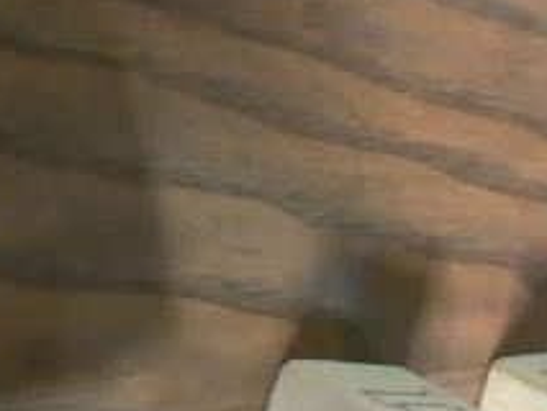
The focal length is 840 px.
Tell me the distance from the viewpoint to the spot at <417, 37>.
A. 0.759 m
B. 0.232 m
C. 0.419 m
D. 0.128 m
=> D.
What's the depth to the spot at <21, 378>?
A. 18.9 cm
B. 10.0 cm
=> B.
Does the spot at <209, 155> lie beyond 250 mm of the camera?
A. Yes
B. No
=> B.
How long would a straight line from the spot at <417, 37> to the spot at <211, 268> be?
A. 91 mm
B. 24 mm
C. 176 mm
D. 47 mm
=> D.
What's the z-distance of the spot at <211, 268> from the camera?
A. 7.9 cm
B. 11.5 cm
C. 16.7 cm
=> B.
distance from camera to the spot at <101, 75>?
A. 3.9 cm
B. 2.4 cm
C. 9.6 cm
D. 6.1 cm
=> C.
